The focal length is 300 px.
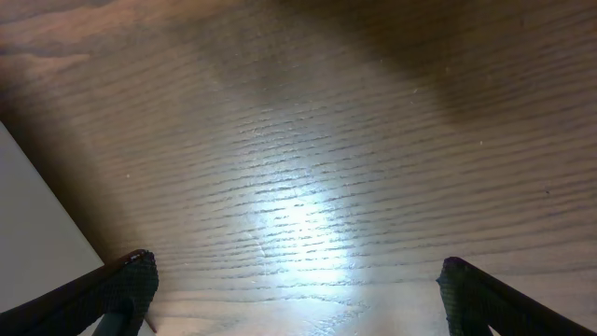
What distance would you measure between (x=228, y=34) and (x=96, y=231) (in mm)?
154

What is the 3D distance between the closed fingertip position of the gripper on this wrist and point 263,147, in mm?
80

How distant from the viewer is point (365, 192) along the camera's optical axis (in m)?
0.159

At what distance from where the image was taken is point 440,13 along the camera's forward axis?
126 millimetres

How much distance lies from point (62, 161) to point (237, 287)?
0.436 ft

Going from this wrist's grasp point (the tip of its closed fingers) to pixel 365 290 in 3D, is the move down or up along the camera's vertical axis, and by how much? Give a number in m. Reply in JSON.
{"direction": "down", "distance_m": 0.039}

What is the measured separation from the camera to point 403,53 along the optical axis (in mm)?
134

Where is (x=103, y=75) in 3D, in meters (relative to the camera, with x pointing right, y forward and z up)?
(-0.102, 0.159, 0.048)

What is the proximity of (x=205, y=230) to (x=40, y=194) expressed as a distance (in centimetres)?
9.9

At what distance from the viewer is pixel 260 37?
5.53 inches

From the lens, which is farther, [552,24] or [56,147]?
[56,147]

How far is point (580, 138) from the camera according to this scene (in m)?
0.134

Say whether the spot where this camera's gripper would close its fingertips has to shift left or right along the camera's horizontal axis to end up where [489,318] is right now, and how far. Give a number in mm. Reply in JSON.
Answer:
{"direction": "right", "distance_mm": 48}

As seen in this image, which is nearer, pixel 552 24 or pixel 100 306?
pixel 100 306

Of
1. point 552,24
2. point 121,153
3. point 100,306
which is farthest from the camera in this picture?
point 121,153

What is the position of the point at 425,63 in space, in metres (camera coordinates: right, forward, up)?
(0.058, 0.133, 0.046)

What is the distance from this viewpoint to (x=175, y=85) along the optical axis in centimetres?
15.5

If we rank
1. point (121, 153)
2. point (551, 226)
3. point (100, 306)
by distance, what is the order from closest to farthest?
1. point (100, 306)
2. point (551, 226)
3. point (121, 153)

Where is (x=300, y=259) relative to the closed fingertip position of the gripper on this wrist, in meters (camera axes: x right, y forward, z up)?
(0.003, 0.085, -0.021)

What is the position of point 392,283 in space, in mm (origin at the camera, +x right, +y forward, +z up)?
(56, 176, -68)

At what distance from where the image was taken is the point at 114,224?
0.193m

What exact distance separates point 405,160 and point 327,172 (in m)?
0.039

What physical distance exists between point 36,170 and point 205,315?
14.3 cm

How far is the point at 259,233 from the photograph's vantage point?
0.584 feet

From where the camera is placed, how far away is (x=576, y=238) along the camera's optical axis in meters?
0.150

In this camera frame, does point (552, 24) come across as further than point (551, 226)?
No

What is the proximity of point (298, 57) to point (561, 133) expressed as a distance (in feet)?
0.406
